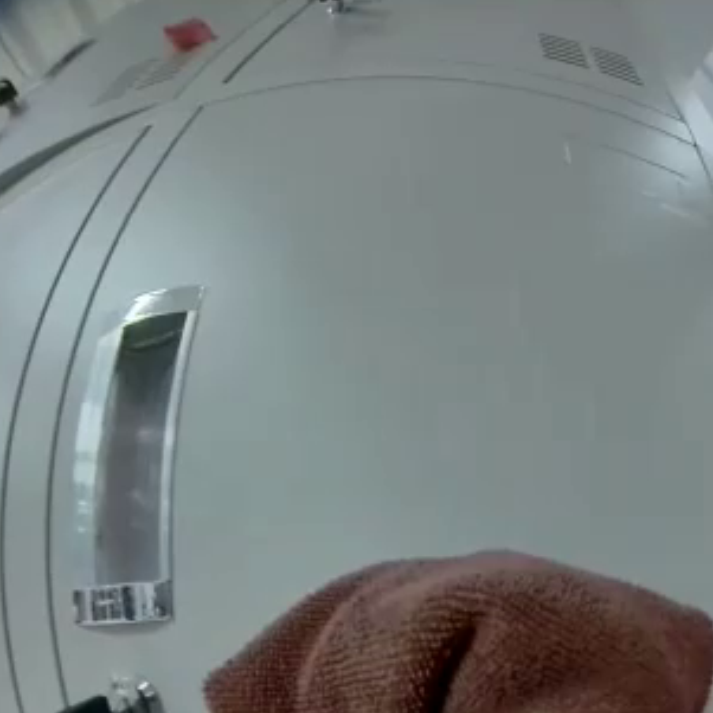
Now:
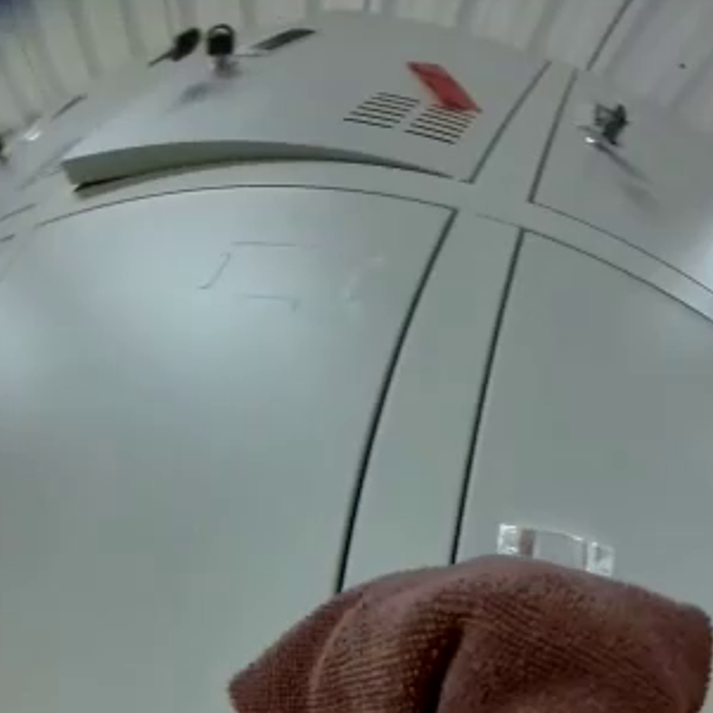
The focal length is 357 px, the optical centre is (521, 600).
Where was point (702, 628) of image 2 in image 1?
on the gripper
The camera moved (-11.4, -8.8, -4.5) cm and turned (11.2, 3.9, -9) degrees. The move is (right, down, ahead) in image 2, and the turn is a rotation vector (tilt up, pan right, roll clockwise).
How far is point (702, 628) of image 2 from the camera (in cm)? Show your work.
Same point in image 1: it moves with the camera, so can't triangulate
Depth ~ 7.6 cm
